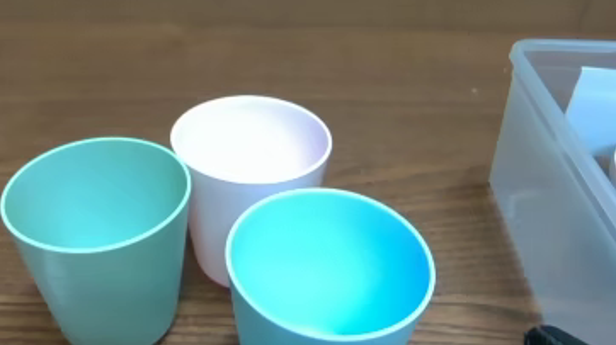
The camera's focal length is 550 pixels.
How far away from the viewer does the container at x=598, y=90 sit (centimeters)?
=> 33.3 cm.
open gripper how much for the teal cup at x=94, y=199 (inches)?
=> 2.7 in.
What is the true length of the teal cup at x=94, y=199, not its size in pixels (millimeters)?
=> 99 mm.
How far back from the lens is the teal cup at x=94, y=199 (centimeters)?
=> 27.4 cm.
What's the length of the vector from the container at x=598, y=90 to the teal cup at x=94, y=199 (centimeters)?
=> 30.0 cm.
